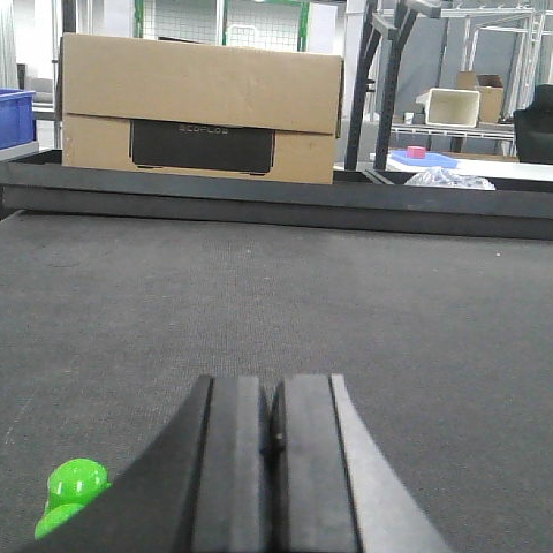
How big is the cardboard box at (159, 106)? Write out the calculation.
Physical size ≈ 44.8 cm
Edge pixels: (64, 99), (337, 119)
Size in pixels = √((337 - 64)² + (119 - 99)²) = 274 px
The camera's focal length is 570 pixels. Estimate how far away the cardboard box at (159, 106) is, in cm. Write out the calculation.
Distance = focal length × physical size / size in pixels = 570 × 44.8 / 274 = 93.2 cm
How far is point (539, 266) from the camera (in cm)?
84.6
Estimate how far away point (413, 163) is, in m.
2.248
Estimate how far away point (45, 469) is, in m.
0.356
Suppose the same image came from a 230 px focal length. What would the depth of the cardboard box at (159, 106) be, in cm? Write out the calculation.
Distance = focal length × physical size / size in pixels = 230 × 44.8 / 274 = 37.6 cm
